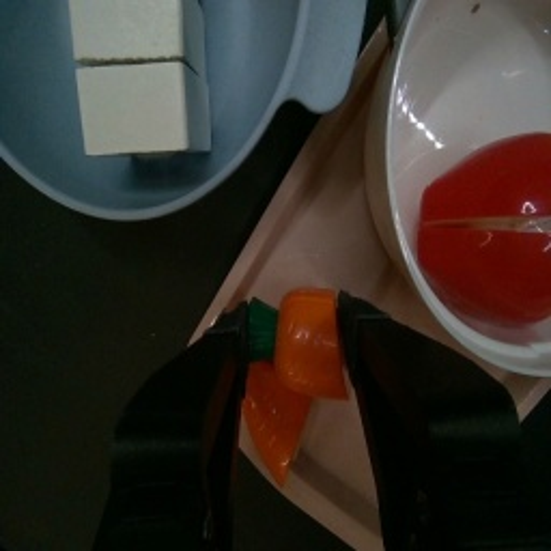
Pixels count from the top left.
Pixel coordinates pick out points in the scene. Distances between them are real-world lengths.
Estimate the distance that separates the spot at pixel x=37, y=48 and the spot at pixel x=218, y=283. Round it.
10 centimetres
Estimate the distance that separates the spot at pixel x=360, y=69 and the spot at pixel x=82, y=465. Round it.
21 centimetres
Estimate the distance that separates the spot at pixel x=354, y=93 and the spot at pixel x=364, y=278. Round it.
6 centimetres
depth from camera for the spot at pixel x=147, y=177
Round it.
14 centimetres
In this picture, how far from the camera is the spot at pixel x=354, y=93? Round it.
15 centimetres
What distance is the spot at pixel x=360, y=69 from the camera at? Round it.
14 centimetres
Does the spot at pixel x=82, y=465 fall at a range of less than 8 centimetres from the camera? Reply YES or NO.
NO
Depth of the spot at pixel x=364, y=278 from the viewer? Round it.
17 centimetres
